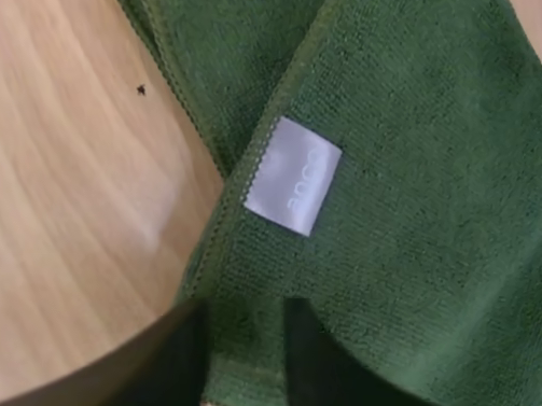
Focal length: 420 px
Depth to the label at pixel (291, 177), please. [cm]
Looks like 13.6 cm.

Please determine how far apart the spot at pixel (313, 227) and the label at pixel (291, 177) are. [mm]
It's about 20 mm.

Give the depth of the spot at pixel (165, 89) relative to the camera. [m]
0.151 m from the camera.

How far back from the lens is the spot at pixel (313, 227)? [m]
It's about 0.143 m away.

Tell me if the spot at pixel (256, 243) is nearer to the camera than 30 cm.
Yes.

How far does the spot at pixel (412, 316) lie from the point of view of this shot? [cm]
It's roughly 16.5 cm from the lens.

